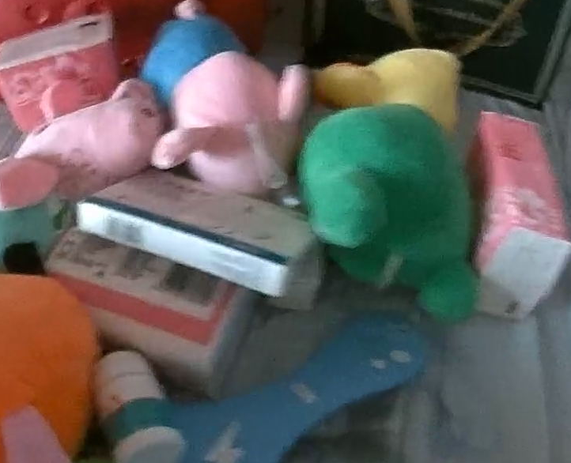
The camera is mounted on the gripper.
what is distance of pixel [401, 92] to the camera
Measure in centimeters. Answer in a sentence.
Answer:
Pixel [401, 92] has a depth from the camera of 31.1 cm.
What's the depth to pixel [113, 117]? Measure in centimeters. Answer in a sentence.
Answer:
Looking through the camera, pixel [113, 117] is about 27.7 cm away.
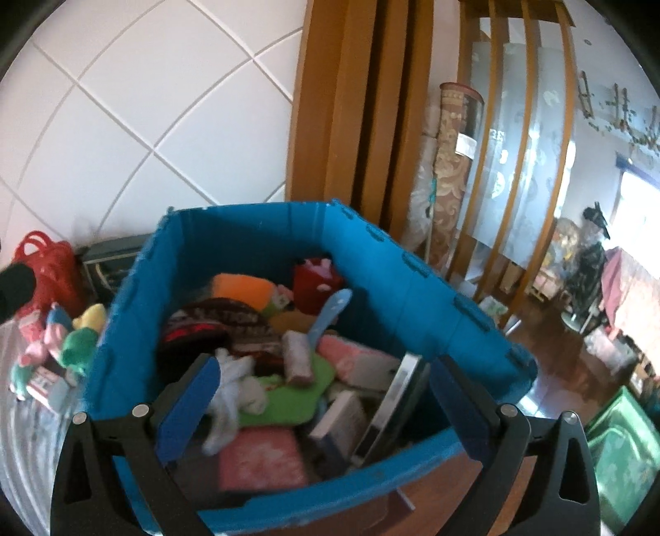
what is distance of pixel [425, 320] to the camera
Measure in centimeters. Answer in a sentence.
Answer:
Pixel [425, 320] has a depth from the camera of 32.9 cm.
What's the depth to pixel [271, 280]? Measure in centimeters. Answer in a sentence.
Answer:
Looking through the camera, pixel [271, 280] is about 63.4 cm away.
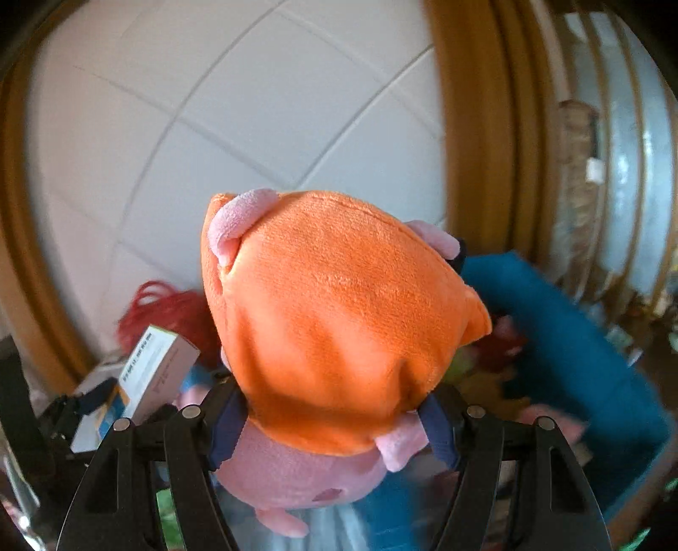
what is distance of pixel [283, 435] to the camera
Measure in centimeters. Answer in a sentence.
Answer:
Pixel [283, 435] has a depth from the camera of 9.1 cm.
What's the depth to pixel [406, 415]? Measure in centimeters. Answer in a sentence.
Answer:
Looking through the camera, pixel [406, 415] is about 9.1 cm away.
